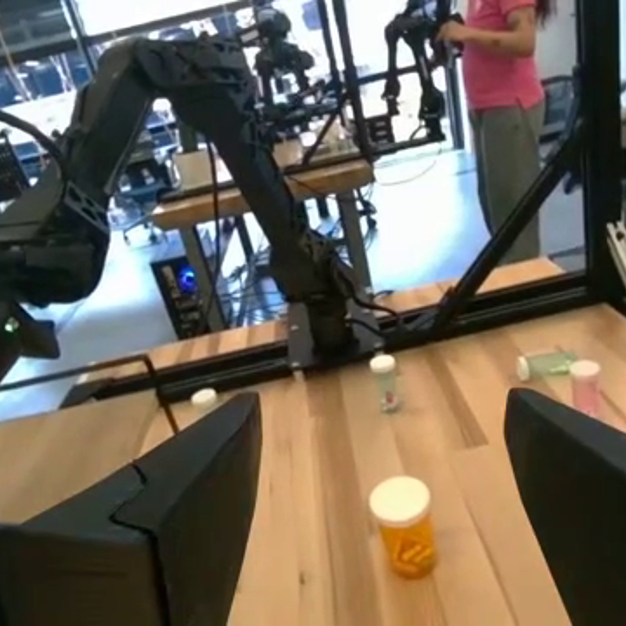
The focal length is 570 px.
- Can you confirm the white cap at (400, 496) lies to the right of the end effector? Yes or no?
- Yes.
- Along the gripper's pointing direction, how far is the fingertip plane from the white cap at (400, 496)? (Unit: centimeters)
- ~25.3 cm.
